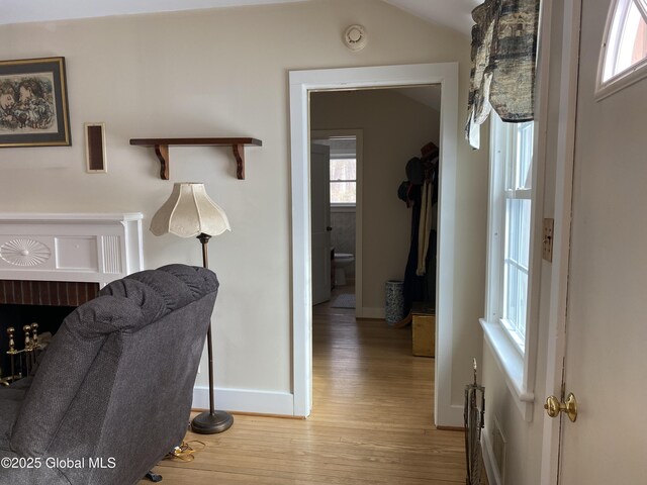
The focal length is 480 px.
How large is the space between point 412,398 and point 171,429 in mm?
1645

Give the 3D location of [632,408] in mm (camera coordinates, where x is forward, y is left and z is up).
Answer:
(782, -507, -273)

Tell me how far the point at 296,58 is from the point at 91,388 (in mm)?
1959

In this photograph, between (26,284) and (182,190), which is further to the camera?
(26,284)

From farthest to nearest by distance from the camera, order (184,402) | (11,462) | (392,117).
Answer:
(392,117) > (184,402) > (11,462)

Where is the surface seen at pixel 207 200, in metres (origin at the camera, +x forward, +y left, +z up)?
(2.53, 0.61, 0.22)

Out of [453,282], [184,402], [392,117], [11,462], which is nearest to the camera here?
[11,462]

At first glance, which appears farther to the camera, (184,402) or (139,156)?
(139,156)

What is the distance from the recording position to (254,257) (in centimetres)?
282

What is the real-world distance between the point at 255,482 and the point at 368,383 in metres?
1.29

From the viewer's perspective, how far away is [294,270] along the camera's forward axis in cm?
276

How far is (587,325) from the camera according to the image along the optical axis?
100cm

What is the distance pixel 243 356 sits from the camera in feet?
9.52

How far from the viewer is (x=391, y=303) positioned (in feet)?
15.3

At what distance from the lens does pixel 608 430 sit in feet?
2.87

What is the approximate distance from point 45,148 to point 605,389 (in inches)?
125

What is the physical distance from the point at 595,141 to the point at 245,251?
2.12 meters

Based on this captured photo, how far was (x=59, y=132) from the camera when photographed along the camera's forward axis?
2900mm

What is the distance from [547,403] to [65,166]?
9.59ft

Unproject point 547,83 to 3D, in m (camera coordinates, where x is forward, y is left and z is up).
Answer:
(1.37, -0.64, 0.46)

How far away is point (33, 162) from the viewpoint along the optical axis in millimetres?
2980

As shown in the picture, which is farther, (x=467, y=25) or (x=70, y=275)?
(x=70, y=275)

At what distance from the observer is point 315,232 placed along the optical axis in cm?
545
